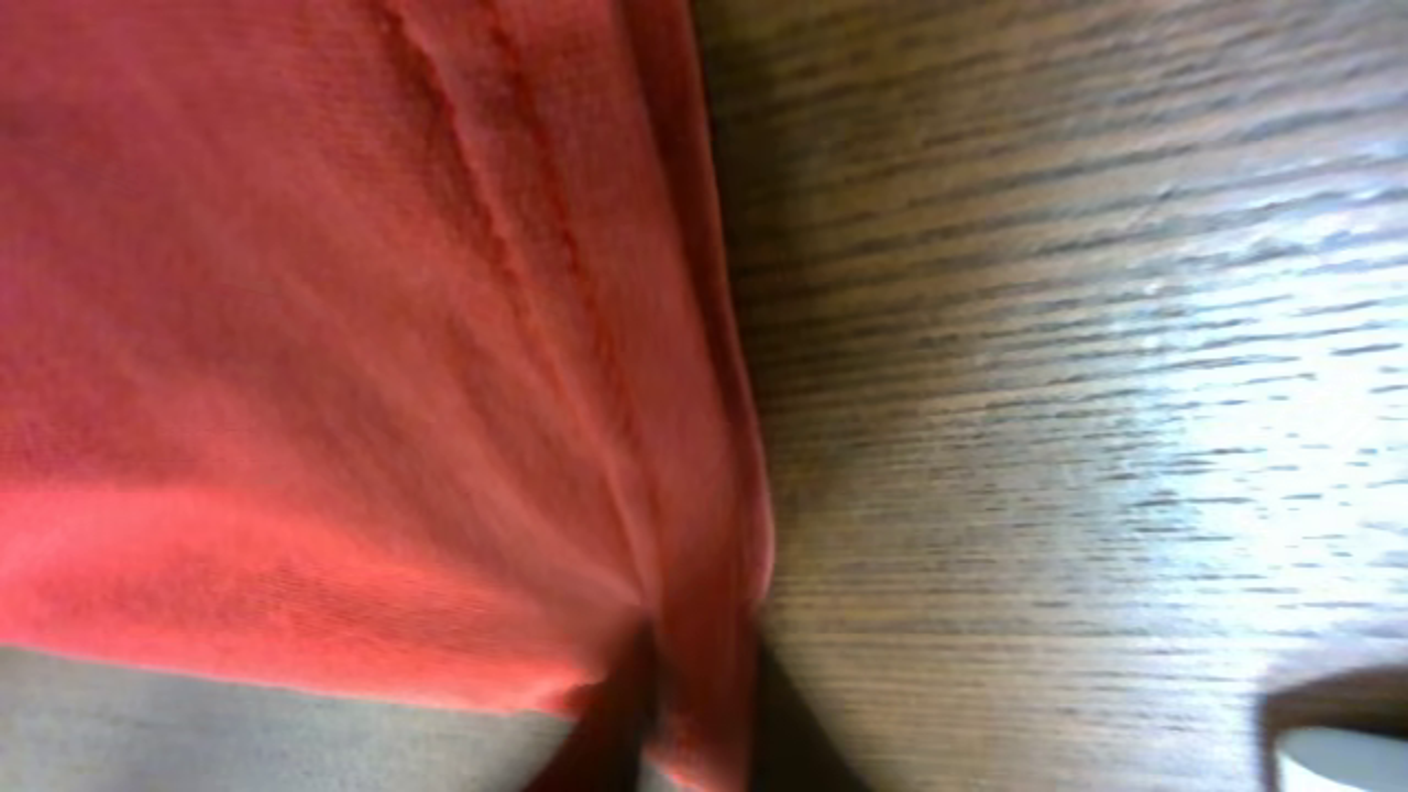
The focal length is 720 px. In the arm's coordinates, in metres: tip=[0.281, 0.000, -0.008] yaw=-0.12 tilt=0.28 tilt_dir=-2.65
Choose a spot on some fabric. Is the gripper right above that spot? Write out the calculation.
Fabric: at (383, 460)
Spot straight below the gripper: (703, 630)
Gap right in the picture ≈ -0.043 m
Gap up in the picture ≈ 0.022 m
Picture right, in the arm's axes = (cos(yaw), sin(yaw)) = (cos(-0.12), sin(-0.12)) = (0.993, -0.120)
Picture up, in the arm's axes = (-sin(yaw), cos(yaw)) = (0.120, 0.993)
Move = gap right · picture right + gap up · picture up = -0.043 · (0.993, -0.120) + 0.022 · (0.120, 0.993) = (-0.040, 0.027) m
Target = tip + move = (0.281, 0.000) + (-0.040, 0.027) = (0.241, 0.027) m
Distance to move = √((-0.040)² + 0.027²) = 0.048 m
Lined up (within 0.02 m)? 0.048 ≥ 0.02, so no
